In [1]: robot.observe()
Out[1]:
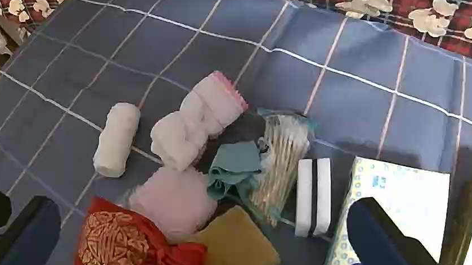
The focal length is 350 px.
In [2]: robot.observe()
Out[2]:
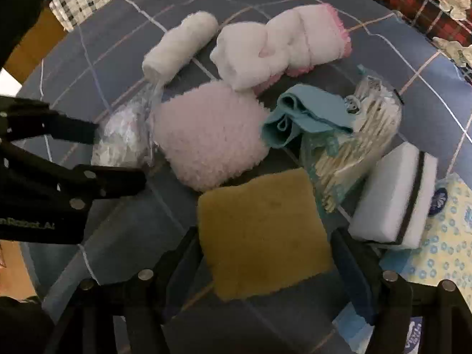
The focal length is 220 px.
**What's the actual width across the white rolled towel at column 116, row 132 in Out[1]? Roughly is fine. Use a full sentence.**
To fit around the white rolled towel at column 116, row 132 in Out[1], the fingers should spread 4 centimetres.

